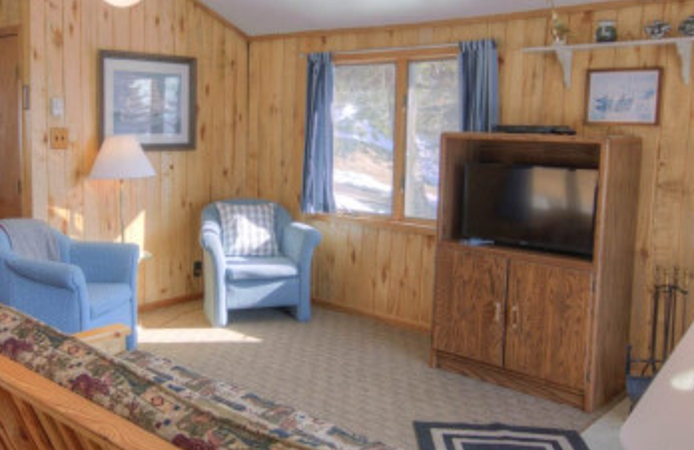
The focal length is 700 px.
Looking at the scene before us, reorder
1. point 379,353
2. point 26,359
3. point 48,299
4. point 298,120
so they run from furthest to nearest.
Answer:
1. point 298,120
2. point 379,353
3. point 48,299
4. point 26,359

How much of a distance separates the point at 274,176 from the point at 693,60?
3082mm

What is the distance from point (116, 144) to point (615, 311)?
3.09 meters

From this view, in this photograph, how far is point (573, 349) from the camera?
3.82m

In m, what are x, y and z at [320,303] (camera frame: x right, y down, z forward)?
(-0.24, 0.61, 5.62)

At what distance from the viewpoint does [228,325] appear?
4986mm

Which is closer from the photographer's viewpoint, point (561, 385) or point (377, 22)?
point (561, 385)

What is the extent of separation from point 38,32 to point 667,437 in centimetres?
427

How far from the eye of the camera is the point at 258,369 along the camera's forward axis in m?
4.15

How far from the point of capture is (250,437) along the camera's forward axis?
1.37 m

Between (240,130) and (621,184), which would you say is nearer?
(621,184)

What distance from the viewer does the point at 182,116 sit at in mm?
5325

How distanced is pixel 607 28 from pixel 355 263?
7.90 ft

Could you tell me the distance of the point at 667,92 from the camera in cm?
391

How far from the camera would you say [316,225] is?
5555 millimetres

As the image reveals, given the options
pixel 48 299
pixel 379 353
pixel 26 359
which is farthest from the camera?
pixel 379 353

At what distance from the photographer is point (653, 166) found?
3.98m

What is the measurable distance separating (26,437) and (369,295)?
361 cm

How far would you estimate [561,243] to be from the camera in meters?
4.00

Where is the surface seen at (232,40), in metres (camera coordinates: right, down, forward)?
(-0.97, -1.53, 5.64)

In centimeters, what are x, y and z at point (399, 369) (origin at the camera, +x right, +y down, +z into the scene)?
(29, 85, 432)

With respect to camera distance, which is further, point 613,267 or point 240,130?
point 240,130

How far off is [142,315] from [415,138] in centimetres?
241
